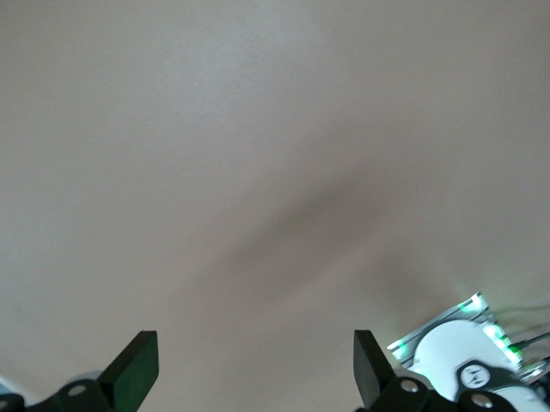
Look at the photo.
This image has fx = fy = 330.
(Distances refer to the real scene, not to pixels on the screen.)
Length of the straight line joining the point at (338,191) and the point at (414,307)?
26.1 cm.
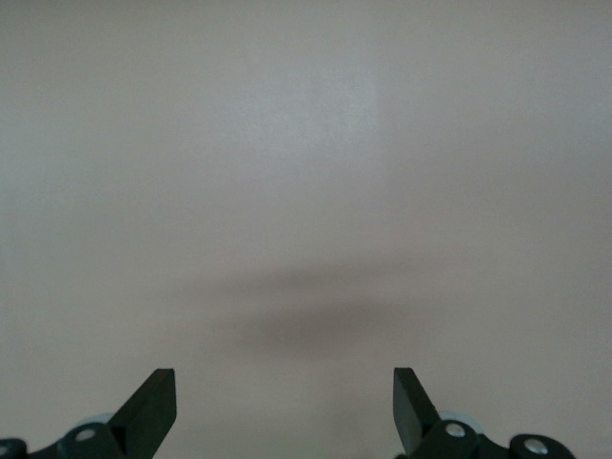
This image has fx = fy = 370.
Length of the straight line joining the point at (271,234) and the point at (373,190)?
17.6 cm.
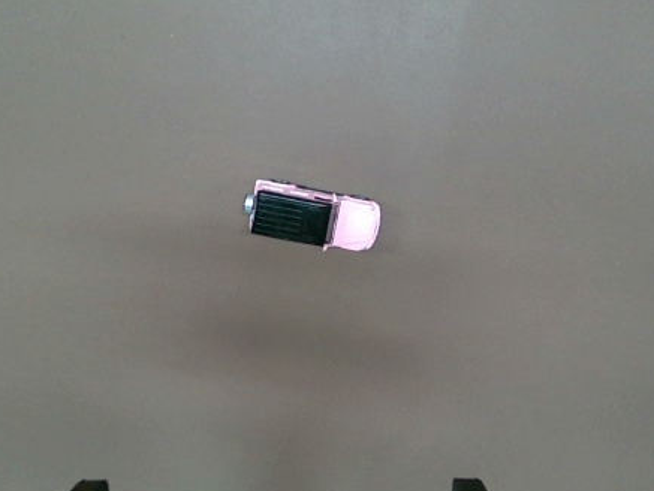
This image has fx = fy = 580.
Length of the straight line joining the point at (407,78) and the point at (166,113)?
23.2 cm.
